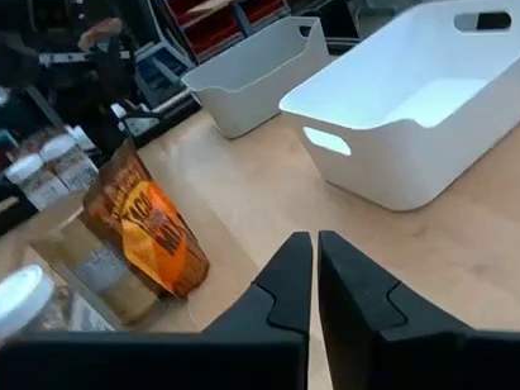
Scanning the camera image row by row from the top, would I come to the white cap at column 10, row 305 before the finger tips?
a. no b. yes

a.

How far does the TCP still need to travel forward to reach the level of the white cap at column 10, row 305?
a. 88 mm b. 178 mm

a.

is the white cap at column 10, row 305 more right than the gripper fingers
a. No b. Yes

a.

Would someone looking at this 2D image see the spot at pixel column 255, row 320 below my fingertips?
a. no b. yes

b.

